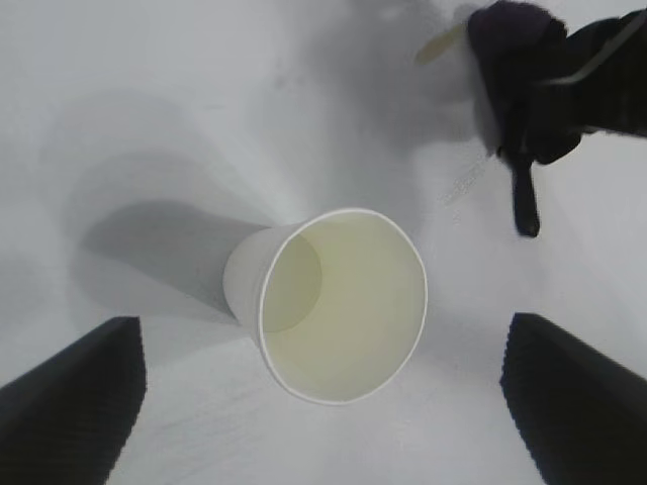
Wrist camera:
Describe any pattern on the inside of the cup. Plain, with no visible pattern
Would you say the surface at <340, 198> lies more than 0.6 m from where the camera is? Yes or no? no
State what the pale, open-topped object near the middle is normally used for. Holding drinks
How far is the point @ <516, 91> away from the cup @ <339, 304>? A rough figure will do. 0.15 m
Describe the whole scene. A pale, off-white cup is near the middle of a light surface, with its open rim facing the camera and shadows falling to its left. A dark, irregular object with a slim yellowish piece beside it is at the upper right. Dark gripper fingers show at the lower left and lower right.
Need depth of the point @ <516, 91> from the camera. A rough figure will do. Close to 0.28 m.
